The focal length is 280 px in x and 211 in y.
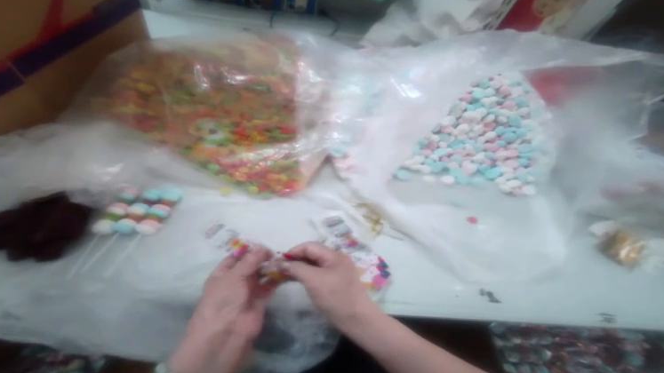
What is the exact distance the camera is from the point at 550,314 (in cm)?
45.8

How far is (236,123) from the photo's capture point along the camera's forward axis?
60.7cm

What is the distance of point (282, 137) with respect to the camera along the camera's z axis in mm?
596

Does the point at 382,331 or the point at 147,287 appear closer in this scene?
the point at 382,331

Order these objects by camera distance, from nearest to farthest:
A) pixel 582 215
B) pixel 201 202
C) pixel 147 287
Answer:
pixel 147 287
pixel 201 202
pixel 582 215

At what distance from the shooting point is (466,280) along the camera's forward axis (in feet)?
1.52

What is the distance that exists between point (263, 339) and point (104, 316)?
172 mm

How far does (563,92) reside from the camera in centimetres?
65.3

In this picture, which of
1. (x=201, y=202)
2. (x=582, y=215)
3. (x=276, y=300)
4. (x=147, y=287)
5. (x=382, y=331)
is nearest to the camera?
(x=382, y=331)

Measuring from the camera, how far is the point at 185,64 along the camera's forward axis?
1.916ft

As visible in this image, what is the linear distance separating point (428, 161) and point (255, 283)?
47.8cm

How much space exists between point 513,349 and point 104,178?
2.908ft

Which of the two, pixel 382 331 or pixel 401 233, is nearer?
pixel 382 331

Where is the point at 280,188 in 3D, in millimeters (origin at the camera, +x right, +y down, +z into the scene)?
(-94, 5, 502)

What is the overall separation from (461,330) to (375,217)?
2.282 ft

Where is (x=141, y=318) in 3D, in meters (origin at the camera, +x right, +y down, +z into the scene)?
(-0.201, 0.185, 0.287)

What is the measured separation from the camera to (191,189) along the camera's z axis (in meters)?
0.48

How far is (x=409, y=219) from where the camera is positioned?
1.712 feet

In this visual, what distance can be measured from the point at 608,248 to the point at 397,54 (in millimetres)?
671

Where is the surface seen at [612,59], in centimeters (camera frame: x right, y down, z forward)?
(37.6, -22.6, 39.8)

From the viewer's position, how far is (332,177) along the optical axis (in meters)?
0.55

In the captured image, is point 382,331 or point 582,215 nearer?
point 382,331

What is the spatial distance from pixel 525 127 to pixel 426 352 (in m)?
0.64
